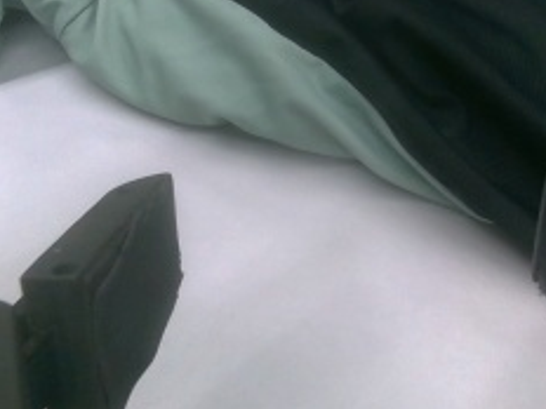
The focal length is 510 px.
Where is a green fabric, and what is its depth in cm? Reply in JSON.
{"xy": [180, 50], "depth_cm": 20.0}
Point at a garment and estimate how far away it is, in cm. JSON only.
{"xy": [445, 27], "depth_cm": 20.9}
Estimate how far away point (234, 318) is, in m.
0.163
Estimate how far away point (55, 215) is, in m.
0.178
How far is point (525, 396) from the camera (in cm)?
15.9
